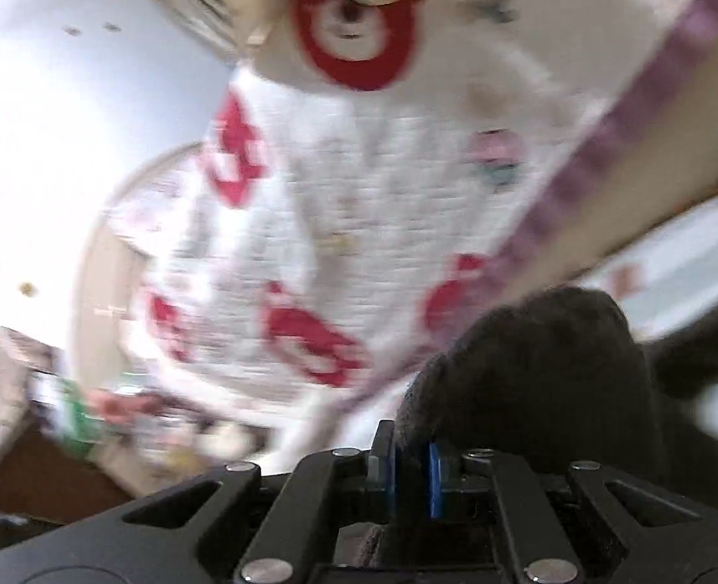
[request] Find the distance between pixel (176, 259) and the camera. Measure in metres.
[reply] about 1.065 metres
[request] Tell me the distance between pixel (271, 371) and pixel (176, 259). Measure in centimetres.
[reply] about 34.0 centimetres
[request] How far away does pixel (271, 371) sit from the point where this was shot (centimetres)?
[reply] about 104.4 centimetres
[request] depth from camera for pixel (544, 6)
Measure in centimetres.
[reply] about 42.6 centimetres
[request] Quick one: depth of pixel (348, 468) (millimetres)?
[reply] about 97 millimetres
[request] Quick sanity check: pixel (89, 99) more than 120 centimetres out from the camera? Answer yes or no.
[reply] yes
